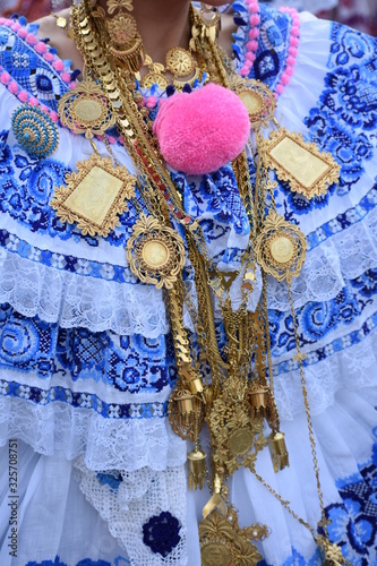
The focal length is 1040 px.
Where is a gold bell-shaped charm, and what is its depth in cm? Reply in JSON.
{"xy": [279, 451], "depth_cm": 99.4}
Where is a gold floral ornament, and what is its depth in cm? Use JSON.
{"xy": [94, 196], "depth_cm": 95.9}
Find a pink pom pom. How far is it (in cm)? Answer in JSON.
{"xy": [202, 129], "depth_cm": 96.6}
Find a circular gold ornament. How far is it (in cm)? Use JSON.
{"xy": [155, 253], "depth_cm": 95.5}
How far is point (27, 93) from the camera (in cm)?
97.6
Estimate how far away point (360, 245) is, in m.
1.006
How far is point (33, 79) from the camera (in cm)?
98.5
